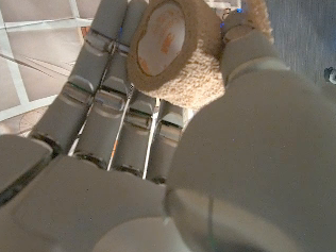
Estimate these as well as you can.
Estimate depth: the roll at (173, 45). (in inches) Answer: About 4.0 inches from the camera.
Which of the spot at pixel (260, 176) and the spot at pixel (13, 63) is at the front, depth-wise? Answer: That's the spot at pixel (260, 176).
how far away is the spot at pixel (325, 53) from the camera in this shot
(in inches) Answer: Roughly 66.1 inches.
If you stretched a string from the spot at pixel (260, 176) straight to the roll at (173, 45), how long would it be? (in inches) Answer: Around 2.7 inches, point to point.
